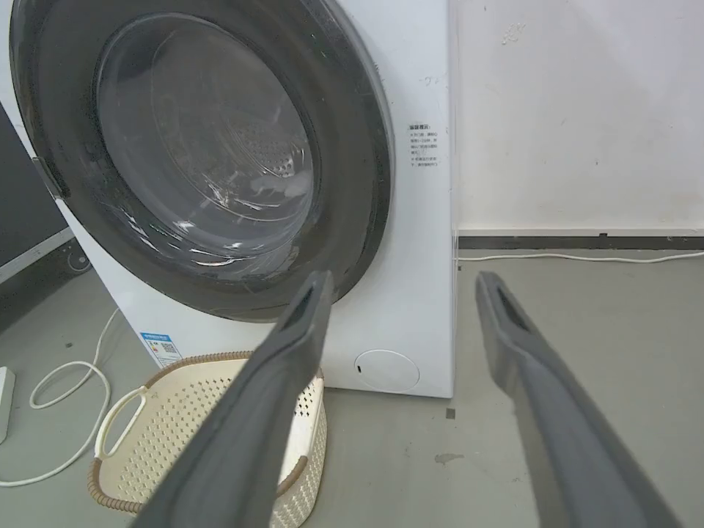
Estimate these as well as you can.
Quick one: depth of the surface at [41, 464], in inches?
27 in
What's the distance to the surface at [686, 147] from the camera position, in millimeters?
740 mm
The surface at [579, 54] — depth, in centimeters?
71 cm
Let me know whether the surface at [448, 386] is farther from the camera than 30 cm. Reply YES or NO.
YES
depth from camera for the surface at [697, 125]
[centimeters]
71 cm
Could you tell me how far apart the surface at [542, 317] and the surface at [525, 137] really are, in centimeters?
44 cm
